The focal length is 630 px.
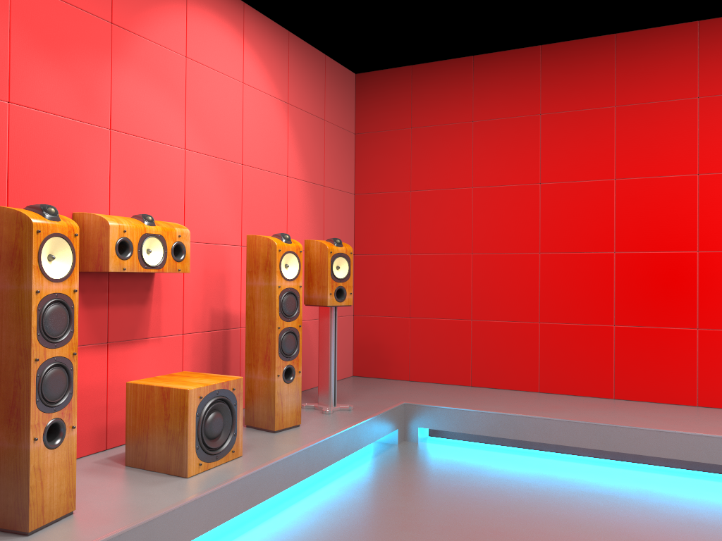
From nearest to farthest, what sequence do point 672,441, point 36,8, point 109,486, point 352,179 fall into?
1. point 109,486
2. point 36,8
3. point 672,441
4. point 352,179

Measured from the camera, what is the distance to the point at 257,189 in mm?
3965

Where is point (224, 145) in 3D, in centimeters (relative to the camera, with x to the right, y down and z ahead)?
(-80, -73, 367)

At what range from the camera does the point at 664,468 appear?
3528 millimetres

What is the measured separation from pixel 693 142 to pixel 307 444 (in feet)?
10.2

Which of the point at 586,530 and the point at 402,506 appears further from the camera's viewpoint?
the point at 402,506

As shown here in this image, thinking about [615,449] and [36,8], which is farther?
[615,449]

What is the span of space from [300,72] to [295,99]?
0.21 metres

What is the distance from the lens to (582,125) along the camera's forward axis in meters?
4.36

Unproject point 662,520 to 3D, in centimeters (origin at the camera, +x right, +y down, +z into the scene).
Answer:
(133, 111, 277)

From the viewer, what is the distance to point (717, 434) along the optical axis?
3314mm

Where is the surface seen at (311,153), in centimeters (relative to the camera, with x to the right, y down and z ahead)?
(-36, -86, 455)

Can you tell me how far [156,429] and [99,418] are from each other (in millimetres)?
451

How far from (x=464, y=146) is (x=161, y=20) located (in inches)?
94.3

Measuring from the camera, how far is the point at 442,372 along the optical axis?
480 cm

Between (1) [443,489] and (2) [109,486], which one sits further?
(1) [443,489]

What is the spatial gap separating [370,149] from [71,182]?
9.13ft

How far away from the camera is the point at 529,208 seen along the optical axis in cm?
452

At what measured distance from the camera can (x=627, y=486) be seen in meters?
3.22

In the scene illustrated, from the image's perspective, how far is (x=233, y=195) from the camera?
3.75 m

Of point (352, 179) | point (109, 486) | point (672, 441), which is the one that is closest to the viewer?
point (109, 486)

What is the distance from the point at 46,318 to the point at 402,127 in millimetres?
3501

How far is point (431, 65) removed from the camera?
4.87m
